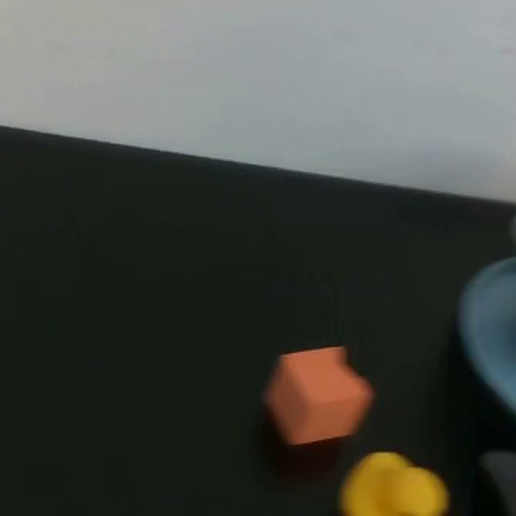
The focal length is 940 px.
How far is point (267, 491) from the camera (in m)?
0.519
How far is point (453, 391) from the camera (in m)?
0.611
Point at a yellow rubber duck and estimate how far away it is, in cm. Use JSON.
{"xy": [392, 502], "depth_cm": 50.4}
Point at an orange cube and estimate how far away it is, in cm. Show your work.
Location: (319, 399)
Opposite edges: (266, 404), (367, 386)
Size in pixels = √((367 − 266)² + (404 − 386)²) = 103 px
Physical size ≈ 6.1 cm
Depth = focal length × physical size / size in pixels = 940 × 6.1 / 103 = 55.7 cm
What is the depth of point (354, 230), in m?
0.725
